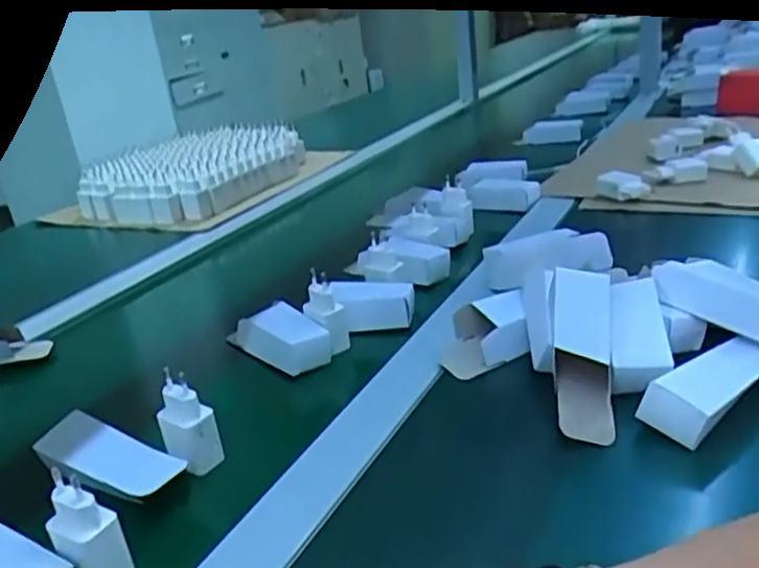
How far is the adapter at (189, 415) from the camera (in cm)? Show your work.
Edge pixels: (167, 366), (198, 476)
Actual span: about 8.5 cm
Span in the image = sqrt((198 - 167)^2 + (476 - 366)^2) = 114 px
Focal length: about 700 px
Depth = focal length * actual span / span in the image = 700 * 8.5 / 114 = 52.2 cm
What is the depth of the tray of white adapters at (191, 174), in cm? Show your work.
Edge pixels: (79, 208), (304, 145)
Actual span: about 43.3 cm
Span in the image = sqrt((304 - 79)^2 + (208 - 145)^2) = 234 px
Depth = focal length * actual span / span in the image = 700 * 43.3 / 234 = 129.5 cm
